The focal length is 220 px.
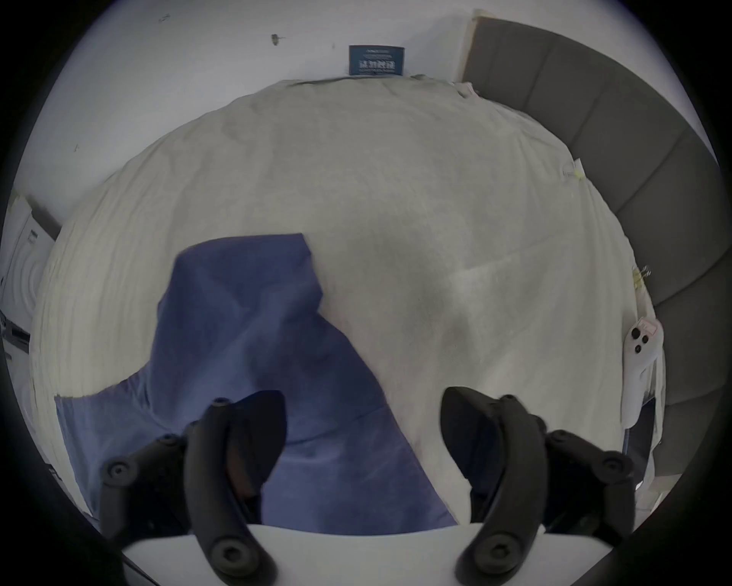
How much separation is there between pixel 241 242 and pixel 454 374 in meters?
0.161

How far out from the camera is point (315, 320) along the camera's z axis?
0.130 metres

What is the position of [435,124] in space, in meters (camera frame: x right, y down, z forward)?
(0.102, -0.247, 0.244)

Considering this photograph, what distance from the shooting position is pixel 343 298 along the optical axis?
0.146 m

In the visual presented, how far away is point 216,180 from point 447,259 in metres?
0.271

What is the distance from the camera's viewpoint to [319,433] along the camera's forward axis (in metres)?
0.105

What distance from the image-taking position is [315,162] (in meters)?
0.202

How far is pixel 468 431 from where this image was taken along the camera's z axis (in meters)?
0.075

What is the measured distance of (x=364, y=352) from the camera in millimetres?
133

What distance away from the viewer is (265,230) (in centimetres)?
16.7

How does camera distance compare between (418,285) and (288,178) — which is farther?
(288,178)

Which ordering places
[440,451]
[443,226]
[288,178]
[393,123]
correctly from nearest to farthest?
[440,451] → [443,226] → [288,178] → [393,123]

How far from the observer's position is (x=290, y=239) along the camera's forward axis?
0.132 m

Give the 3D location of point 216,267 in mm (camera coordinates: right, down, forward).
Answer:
(-96, -17, 117)

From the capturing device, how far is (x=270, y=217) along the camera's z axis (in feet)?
0.565

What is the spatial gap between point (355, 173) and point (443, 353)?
17.9 cm

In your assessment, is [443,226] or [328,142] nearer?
[443,226]

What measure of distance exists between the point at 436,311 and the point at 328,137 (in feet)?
0.797

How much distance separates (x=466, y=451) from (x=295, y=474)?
0.321ft

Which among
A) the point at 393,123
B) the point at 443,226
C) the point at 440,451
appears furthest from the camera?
the point at 393,123

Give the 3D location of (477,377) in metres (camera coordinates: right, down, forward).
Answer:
(0.074, 0.056, 0.125)

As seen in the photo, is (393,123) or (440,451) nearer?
(440,451)

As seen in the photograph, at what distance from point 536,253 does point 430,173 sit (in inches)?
5.15
